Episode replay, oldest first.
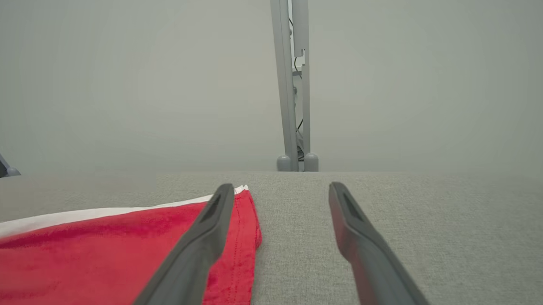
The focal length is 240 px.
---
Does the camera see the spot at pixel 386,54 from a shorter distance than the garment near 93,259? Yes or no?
no
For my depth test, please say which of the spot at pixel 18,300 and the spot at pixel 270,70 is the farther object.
the spot at pixel 270,70
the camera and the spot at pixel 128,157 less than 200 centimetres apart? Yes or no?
yes
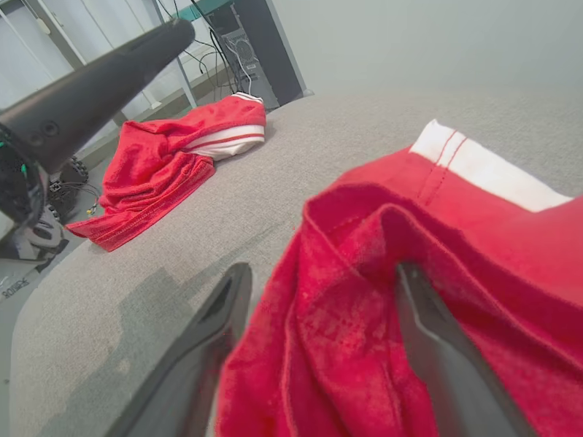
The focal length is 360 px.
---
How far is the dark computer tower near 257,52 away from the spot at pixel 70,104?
about 140.7 centimetres
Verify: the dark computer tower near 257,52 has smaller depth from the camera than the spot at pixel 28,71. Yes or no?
yes
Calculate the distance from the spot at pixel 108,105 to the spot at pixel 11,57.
about 218.4 centimetres
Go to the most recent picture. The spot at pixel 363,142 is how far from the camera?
about 31.7 centimetres
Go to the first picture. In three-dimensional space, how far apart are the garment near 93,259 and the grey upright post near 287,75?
about 49.7 centimetres
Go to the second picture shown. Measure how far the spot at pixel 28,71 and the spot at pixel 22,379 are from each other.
about 211.4 centimetres
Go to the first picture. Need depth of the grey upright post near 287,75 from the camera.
about 57.0 centimetres
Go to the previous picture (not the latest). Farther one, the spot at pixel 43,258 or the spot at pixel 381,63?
the spot at pixel 381,63
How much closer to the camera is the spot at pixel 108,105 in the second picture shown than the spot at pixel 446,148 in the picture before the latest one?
38.7 centimetres
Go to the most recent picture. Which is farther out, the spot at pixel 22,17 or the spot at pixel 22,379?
the spot at pixel 22,17
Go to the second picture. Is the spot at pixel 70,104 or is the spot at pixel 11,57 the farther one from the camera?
the spot at pixel 11,57
